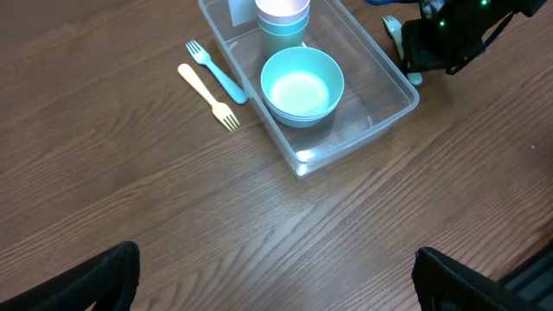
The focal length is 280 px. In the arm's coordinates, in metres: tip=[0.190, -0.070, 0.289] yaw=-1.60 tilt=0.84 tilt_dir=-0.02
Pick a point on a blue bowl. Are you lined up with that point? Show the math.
Blue bowl: pixel (302, 76)
Spot straight below the gripper: (276, 264)
Error right in the picture: about 0.039 m
Error up in the picture: about 0.285 m
Picture right, in the arm's axes = (cos(yaw), sin(yaw)) = (cos(-1.60), sin(-1.60)) = (-0.029, -1.000)
Picture up, in the arm's axes = (-sin(yaw), cos(yaw)) = (1.000, -0.029)
Move = error right * picture right + error up * picture up = 0.039 * (-0.029, -1.000) + 0.285 * (1.000, -0.029) = (0.284, -0.047) m
Goal = tip + move = (0.190, -0.070) + (0.284, -0.047) = (0.474, -0.117) m
Length of the move = sqrt(0.284^2 + (-0.047)^2) = 0.288 m
Lined up (within 0.02 m)? 0.288 >= 0.02, so no
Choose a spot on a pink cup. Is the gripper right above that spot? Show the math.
Pink cup: pixel (282, 12)
Spot straight below the gripper: (276, 264)
Error right in the picture: about 0.005 m
Error up in the picture: about 0.316 m
Picture right, in the arm's axes = (cos(yaw), sin(yaw)) = (cos(-1.60), sin(-1.60)) = (-0.029, -1.000)
Picture up, in the arm's axes = (-sin(yaw), cos(yaw)) = (1.000, -0.029)
Move = error right * picture right + error up * picture up = 0.005 * (-0.029, -1.000) + 0.316 * (1.000, -0.029) = (0.316, -0.014) m
Goal = tip + move = (0.190, -0.070) + (0.316, -0.014) = (0.506, -0.084) m
Length of the move = sqrt(0.316^2 + (-0.014)^2) = 0.316 m
Lined up (within 0.02 m)? 0.316 >= 0.02, so no
